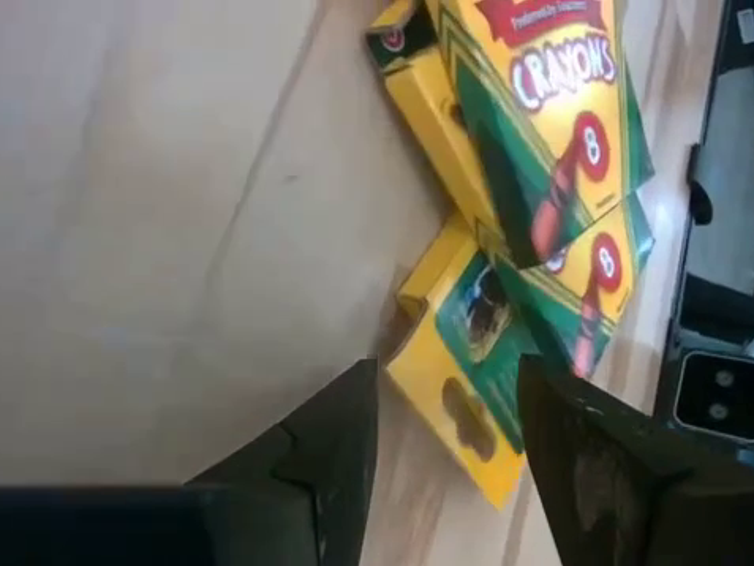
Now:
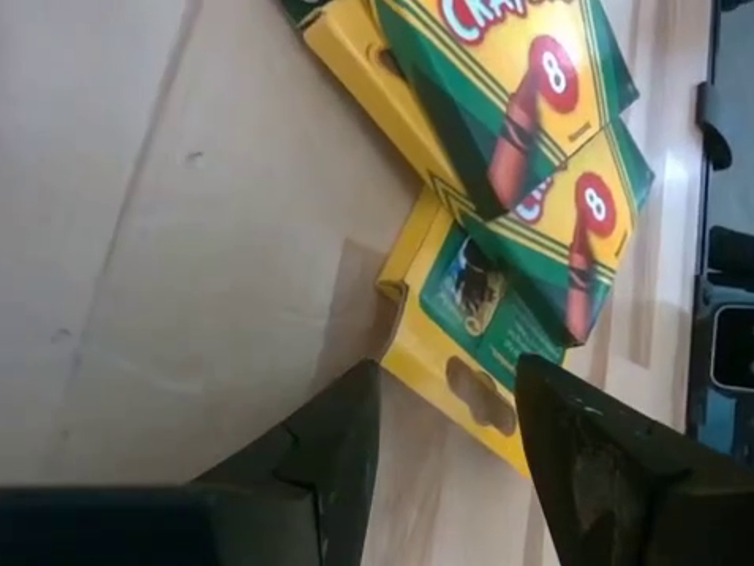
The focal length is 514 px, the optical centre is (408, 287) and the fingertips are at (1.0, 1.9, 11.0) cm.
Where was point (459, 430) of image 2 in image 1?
[445, 449]
